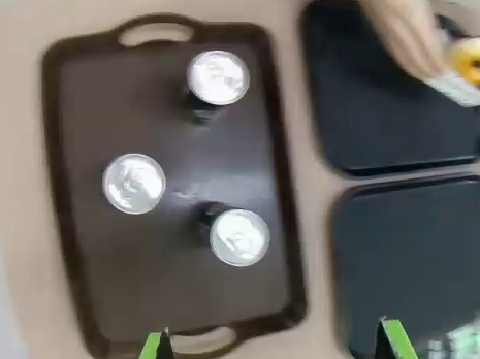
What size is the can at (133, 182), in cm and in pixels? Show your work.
Physical size ≈ 5.1 cm
Opposite edges: (129, 212), (138, 154)
Size in the image = √((138 - 129)² + (212 - 154)²) = 59 px
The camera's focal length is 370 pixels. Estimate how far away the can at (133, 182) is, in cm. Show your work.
Depth = focal length × physical size / size in the image = 370 × 5.1 / 59 = 32.0 cm
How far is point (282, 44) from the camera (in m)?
0.463
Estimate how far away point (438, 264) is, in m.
0.559
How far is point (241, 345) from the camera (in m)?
0.480
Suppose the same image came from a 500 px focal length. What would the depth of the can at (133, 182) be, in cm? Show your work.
Depth = focal length × physical size / size in the image = 500 × 5.1 / 59 = 43.2 cm
